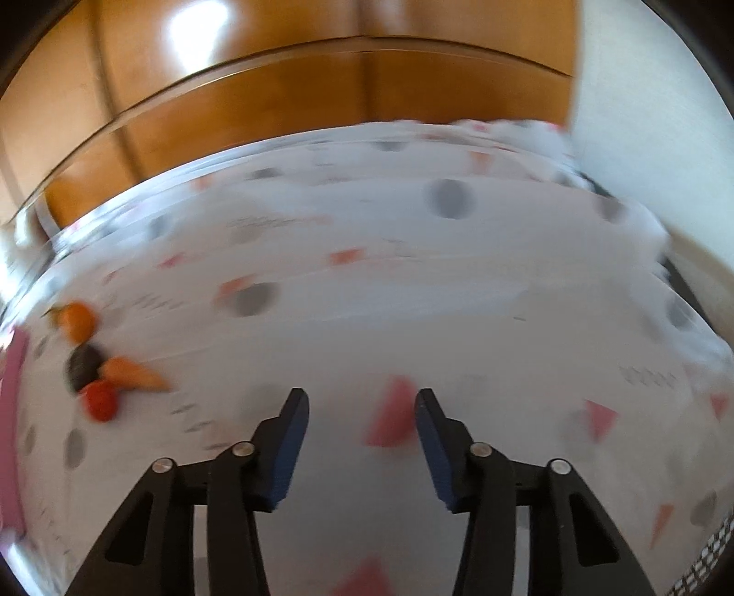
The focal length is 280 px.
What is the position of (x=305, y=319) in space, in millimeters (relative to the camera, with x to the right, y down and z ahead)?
(-32, 0, 162)

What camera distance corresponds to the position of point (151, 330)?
0.552 ft

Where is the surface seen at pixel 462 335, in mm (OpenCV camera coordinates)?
(56, 9, 148)

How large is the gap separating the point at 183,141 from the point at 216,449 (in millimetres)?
422

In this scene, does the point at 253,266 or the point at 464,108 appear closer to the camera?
the point at 253,266

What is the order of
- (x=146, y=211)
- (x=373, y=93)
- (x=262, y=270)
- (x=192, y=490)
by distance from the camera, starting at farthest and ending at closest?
(x=373, y=93) > (x=146, y=211) > (x=262, y=270) > (x=192, y=490)

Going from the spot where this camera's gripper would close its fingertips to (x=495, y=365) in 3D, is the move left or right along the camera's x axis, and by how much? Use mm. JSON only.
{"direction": "right", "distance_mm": 69}

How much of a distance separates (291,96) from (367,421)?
39.8 cm

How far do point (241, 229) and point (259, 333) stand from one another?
0.128m

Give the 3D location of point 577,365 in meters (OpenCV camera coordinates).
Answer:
(0.127, 0.027, 0.128)

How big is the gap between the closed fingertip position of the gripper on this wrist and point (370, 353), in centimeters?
2.6

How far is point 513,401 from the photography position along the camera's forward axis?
0.399 feet

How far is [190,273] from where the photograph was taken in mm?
202

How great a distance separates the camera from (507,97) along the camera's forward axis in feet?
0.972

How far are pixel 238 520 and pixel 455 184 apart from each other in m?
0.216

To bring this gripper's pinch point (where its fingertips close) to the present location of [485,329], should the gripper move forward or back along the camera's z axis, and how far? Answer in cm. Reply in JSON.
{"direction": "forward", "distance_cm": 1.9}

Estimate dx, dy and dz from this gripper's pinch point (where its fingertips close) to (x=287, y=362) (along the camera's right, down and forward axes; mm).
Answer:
(-40, -14, 17)

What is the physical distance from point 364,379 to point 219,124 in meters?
0.401

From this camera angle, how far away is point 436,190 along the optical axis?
7.27 inches

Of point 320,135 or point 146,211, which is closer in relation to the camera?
point 146,211

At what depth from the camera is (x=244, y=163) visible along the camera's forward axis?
25.0 centimetres

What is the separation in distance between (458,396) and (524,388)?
37 mm

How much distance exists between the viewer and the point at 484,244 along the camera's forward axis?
0.186 meters

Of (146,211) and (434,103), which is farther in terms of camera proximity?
(434,103)

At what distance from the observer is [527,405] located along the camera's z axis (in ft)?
0.392

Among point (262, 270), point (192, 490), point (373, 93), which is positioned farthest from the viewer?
point (373, 93)

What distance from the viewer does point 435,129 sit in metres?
0.319
